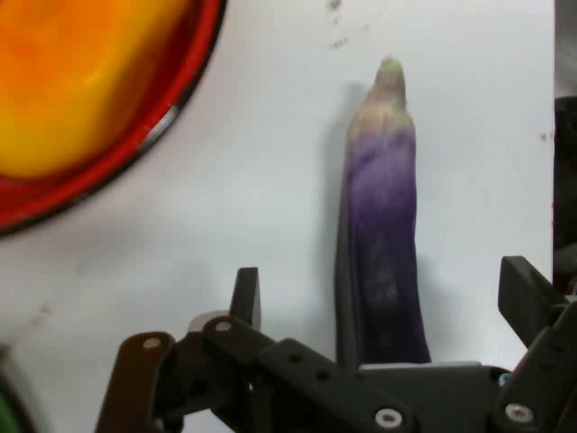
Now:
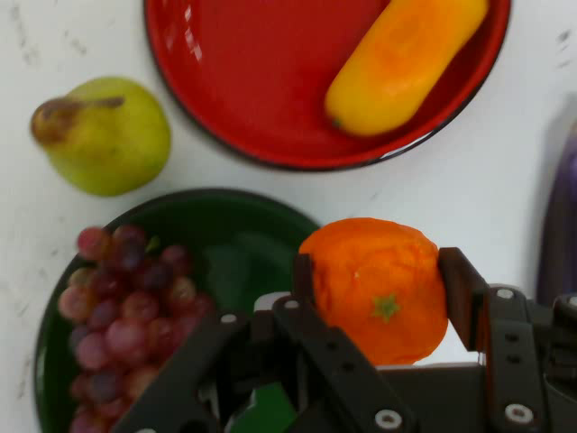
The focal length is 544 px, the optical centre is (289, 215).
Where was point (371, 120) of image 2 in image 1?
[28, 151]
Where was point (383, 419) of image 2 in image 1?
on the gripper
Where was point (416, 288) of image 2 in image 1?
out of view
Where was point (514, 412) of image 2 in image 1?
on the gripper
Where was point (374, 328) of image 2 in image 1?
out of view
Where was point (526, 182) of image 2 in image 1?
[305, 217]
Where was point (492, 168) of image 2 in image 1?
[256, 201]
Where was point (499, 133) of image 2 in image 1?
[259, 149]
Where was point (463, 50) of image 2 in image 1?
[180, 32]
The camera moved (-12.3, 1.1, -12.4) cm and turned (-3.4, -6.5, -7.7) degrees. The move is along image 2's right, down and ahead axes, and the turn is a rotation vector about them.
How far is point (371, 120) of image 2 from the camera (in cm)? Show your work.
In image 1: (28, 151)
Lens distortion: small
With the camera's turn undone = (28, 151) rotated by (3.4, 6.5, 7.7) degrees = (110, 92)
Shift in x = 110 - 371 = -261 px
Pixels from centre = 110 - 289 = -179 px
Depth = (focal length * move right - pixels from centre * move ahead) / shift = (544 * (-12.3) - (-179) * (-12.4)) / (-261) = (-6691.2 - 2219.6) / (-261) = -8910.8 / (-261) = 34.1 cm
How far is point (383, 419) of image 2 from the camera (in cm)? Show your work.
In image 1: it moves with the camera, so can't triangulate
Depth by eye ≈ 9.2 cm
